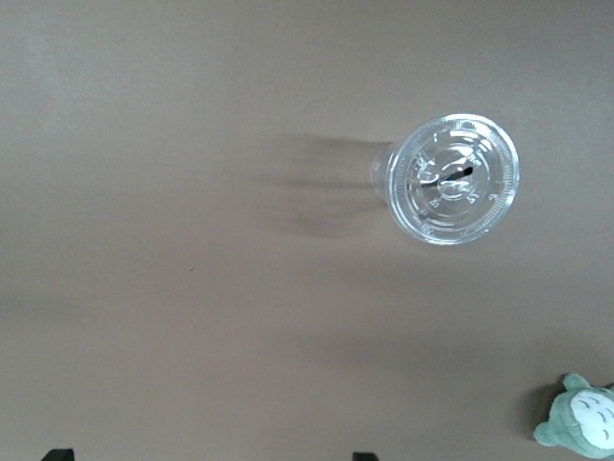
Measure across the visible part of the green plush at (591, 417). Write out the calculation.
Actual size ≈ 8.0 cm
Edge pixels: (581, 455), (600, 387)
Apparent size = sqrt((600 - 581)^2 + (455 - 387)^2) = 71 px
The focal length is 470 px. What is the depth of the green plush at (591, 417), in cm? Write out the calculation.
Distance from the camera = focal length * actual size / apparent size = 470 * 8.0 / 71 = 53.0 cm
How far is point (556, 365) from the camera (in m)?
0.55
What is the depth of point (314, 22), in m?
0.45
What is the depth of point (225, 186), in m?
0.49
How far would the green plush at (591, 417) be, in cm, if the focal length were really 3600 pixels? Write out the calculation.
Distance from the camera = focal length * actual size / apparent size = 3600 * 8.0 / 71 = 405.6 cm
